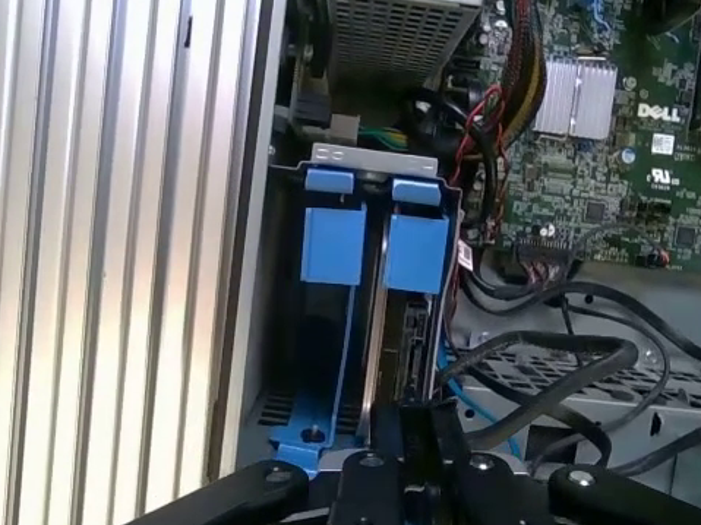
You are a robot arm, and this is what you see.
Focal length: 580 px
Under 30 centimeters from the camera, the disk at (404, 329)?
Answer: Yes.
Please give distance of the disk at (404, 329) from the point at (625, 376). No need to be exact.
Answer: 18 centimeters.
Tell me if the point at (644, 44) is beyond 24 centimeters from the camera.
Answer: Yes.
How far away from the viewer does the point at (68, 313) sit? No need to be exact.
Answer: 35 centimeters.
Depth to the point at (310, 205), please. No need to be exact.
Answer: 20 centimeters.
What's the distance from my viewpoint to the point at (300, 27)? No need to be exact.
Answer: 22 centimeters.
